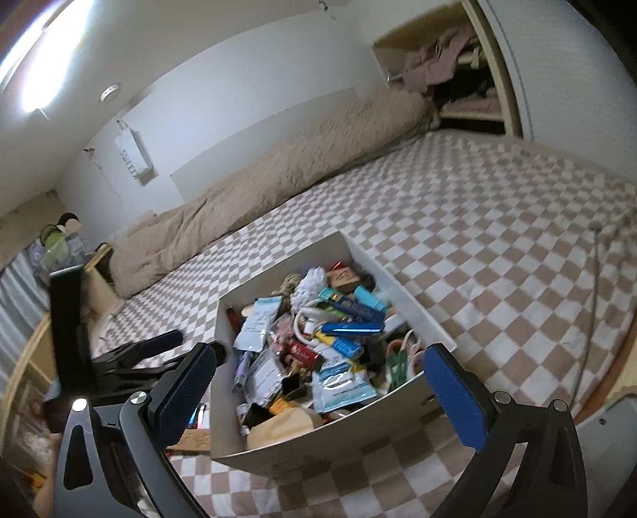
Can you tell me whether the point at 413,147 or the point at 170,193 is closer to the camera?

Between the point at 413,147 and the point at 170,193, the one more in the foreground is the point at 413,147.

Figure out whether the point at 316,249 or the point at 249,124 is nearer the camera.

Comparing the point at 249,124 and the point at 316,249, the smaller distance from the camera belongs to the point at 316,249.

Depth of the point at 419,100 from the viewer in meters? Roughly is fine.

The camera is separated from the point at 419,100 by 0.86 m.

How far away does the point at 286,128 sit from the point where this was shot in meters? Roughly is fine.

From the look of it, the point at 286,128 is 1.15 m from the camera.

Measure the point at 170,193 to the point at 286,128, straight line. [meters] Roughly is fine.

distance from the point at 170,193 to the point at 286,128 is roughly 0.74 m

